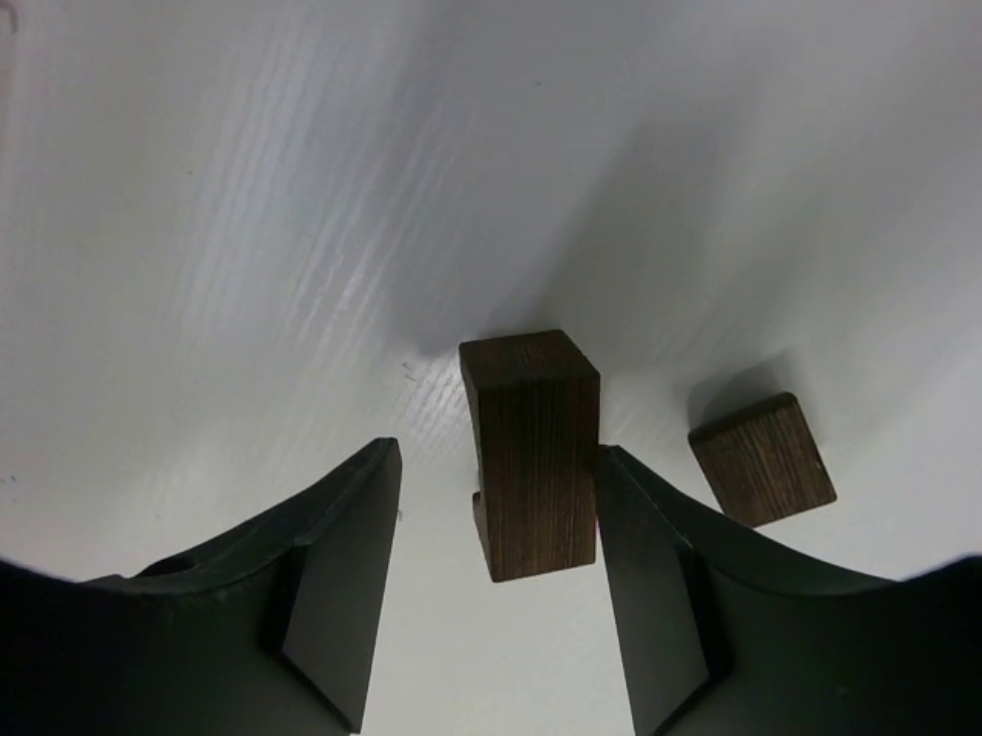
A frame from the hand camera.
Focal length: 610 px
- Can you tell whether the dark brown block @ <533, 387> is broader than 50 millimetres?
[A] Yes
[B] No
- B
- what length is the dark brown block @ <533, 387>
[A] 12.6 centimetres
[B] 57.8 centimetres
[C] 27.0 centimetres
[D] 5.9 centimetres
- D
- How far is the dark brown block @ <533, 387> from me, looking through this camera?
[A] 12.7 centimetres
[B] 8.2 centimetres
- A
